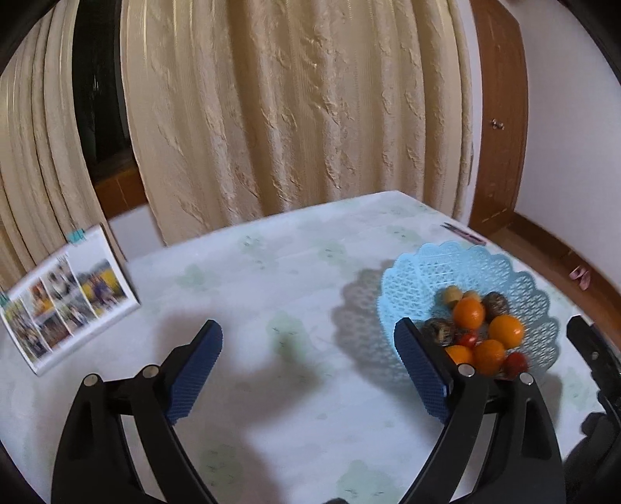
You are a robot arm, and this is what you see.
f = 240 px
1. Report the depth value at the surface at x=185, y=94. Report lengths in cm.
41 cm.
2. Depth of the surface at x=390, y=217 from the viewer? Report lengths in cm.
45 cm.
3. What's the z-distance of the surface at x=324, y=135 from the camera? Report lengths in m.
0.59 m.
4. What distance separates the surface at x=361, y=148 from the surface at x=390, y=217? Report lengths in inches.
16 in.
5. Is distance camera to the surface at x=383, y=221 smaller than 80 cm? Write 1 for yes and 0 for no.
1
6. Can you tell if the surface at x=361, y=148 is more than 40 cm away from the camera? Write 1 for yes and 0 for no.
1
